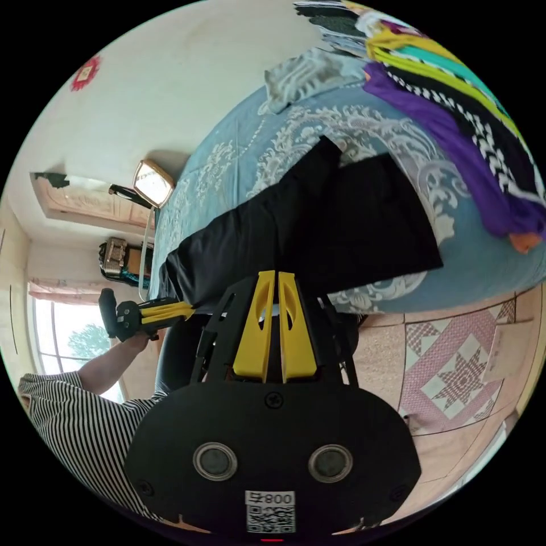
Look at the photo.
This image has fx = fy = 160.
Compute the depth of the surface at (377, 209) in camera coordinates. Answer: ~0.188 m
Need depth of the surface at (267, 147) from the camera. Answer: ~0.375 m
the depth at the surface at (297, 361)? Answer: ~0.064 m
